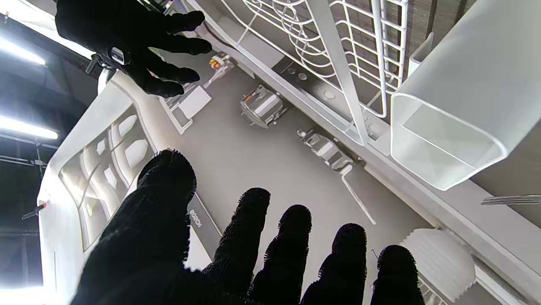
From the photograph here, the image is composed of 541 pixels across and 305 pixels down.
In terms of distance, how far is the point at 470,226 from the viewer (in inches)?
14.92

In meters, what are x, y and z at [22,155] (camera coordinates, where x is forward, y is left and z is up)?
(2.676, 2.860, 0.076)

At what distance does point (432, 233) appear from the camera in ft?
1.287

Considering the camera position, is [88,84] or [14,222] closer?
[14,222]

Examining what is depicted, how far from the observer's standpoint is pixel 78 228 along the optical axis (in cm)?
84.8

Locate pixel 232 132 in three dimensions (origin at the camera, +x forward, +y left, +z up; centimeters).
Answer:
(63.3, 8.8, 8.0)

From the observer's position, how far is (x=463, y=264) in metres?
0.364

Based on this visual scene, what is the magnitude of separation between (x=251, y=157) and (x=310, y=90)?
230 millimetres

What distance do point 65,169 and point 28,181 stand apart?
2465 millimetres

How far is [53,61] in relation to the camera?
10.968 feet

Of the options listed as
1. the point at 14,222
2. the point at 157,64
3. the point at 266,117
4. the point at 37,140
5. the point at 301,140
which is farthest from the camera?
the point at 37,140

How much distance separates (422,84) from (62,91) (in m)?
4.806

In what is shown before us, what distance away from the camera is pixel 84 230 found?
82.6 cm

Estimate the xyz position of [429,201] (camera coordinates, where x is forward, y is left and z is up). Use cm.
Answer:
(41.2, -29.7, -7.1)

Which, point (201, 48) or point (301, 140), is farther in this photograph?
point (301, 140)

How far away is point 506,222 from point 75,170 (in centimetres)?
125.2

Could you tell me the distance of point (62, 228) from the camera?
2.961 feet

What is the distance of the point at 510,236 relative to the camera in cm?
35.5

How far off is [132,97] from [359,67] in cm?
88.6

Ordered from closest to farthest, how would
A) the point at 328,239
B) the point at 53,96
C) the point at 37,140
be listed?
the point at 328,239 < the point at 37,140 < the point at 53,96

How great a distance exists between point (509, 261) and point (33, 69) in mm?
4789

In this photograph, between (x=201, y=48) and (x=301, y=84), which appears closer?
(x=201, y=48)

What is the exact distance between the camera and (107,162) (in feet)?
2.632
